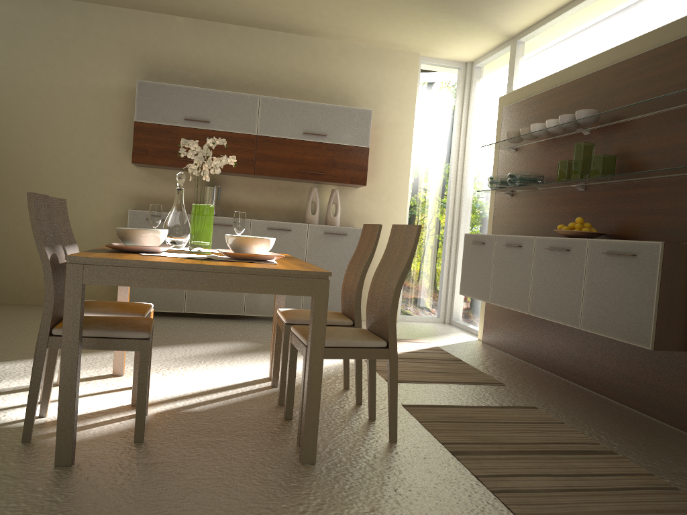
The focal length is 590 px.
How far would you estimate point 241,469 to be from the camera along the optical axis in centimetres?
233

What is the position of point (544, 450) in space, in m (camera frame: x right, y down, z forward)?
(0.95, 0.91, 2.81)

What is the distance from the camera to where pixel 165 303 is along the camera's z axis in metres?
5.79

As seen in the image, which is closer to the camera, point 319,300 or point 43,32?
point 319,300

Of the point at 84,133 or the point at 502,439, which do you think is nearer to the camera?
the point at 502,439

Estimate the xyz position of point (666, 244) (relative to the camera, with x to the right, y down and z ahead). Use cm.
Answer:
(168, -7, 309)

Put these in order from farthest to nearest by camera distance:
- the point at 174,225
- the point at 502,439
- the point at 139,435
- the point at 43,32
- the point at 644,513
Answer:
the point at 43,32
the point at 174,225
the point at 502,439
the point at 139,435
the point at 644,513

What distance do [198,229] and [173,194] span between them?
128 inches

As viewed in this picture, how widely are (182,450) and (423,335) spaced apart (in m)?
3.73

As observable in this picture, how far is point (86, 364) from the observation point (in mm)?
3748

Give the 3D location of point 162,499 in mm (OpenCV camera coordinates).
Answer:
(-614, 824, 2022)

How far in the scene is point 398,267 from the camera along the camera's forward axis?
2.80 meters

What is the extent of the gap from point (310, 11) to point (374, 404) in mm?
3984

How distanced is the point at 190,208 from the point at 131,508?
447 cm

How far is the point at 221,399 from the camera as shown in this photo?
323 centimetres

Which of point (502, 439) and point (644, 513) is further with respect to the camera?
point (502, 439)

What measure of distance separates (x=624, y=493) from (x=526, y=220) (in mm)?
3017

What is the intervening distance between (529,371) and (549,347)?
0.25m

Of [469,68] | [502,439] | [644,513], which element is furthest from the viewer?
[469,68]

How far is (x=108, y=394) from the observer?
3156 mm

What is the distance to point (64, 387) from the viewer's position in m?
2.21

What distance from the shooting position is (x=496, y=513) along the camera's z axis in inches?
83.4

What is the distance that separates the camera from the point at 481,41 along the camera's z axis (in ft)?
19.7
